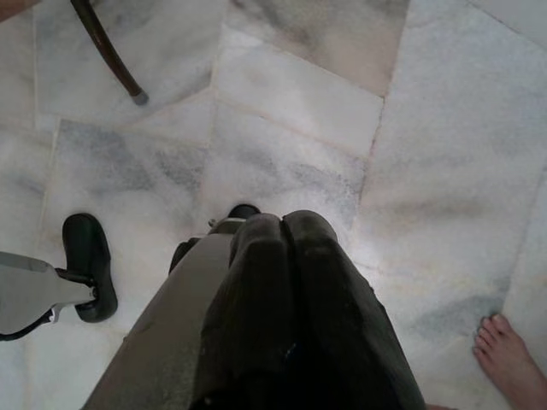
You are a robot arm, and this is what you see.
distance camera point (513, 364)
602 mm
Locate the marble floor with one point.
(298, 111)
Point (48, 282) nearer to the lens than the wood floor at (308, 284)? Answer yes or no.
not in the image
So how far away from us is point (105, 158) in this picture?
600 mm
